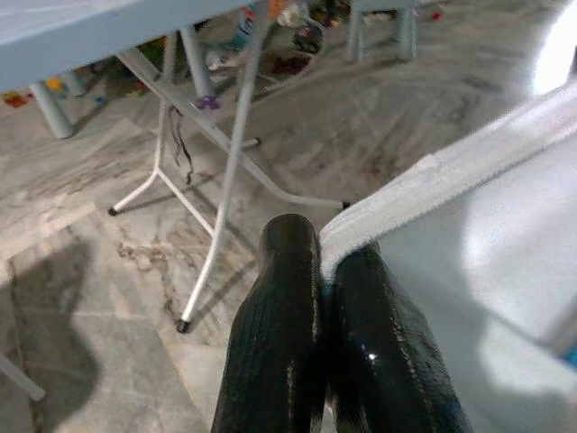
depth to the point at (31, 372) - 86.0 cm.
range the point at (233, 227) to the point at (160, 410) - 51.8 cm.
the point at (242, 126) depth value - 77.4 cm.
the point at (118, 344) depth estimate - 88.8 cm.
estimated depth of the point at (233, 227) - 111.4 cm.
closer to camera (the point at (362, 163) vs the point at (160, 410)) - The point at (160, 410).
